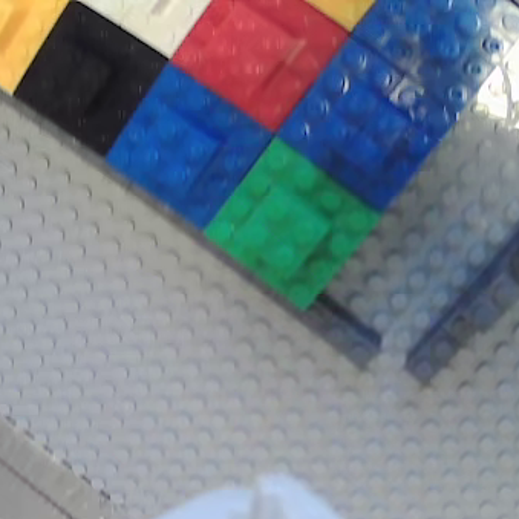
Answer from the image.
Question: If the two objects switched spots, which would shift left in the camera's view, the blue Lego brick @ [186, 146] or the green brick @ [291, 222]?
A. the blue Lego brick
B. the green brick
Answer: B. the green brick

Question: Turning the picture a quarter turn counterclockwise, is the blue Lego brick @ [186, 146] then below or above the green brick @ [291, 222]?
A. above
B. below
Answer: B. below

